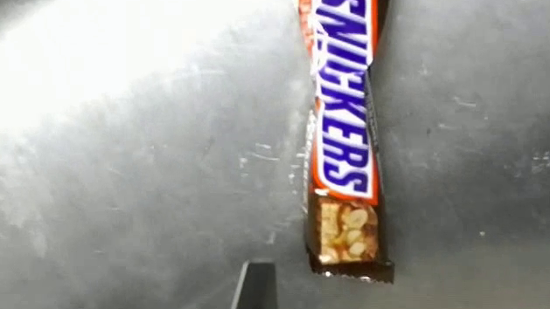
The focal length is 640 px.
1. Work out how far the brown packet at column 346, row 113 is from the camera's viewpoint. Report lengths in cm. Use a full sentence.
Relative to the camera, the brown packet at column 346, row 113 sits at a depth of 22.6 centimeters.
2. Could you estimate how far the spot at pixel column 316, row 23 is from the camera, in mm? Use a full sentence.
In camera coordinates, the spot at pixel column 316, row 23 has a depth of 224 millimeters.
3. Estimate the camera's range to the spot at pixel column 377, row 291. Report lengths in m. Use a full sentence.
The spot at pixel column 377, row 291 sits 0.262 meters from the camera.
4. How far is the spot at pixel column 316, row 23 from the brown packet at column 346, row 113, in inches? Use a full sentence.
The distance from the spot at pixel column 316, row 23 to the brown packet at column 346, row 113 is 1.3 inches.
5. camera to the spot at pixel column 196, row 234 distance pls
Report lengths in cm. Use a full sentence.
The depth of the spot at pixel column 196, row 234 is 26.9 centimeters.
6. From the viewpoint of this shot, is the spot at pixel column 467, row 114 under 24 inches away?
yes
